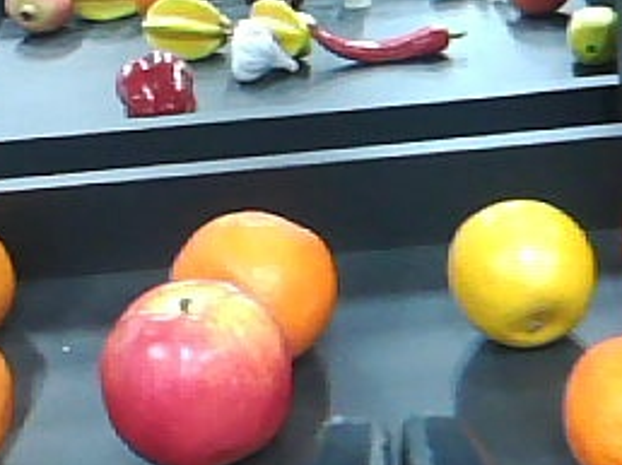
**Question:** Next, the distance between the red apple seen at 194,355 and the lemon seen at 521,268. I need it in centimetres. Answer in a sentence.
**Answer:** The straight-line distance between the red apple seen at 194,355 and the lemon seen at 521,268 is 19.1 cm.

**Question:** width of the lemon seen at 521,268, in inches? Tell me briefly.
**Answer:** Measured across, the lemon seen at 521,268 comes to 3.3 in.

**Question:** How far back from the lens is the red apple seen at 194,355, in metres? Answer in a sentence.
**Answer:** Looking through the camera, the red apple seen at 194,355 is about 0.574 m away.

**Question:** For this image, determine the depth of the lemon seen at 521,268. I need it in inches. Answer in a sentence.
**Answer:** The lemon seen at 521,268 lies at roughly 25.9 in from the camera.

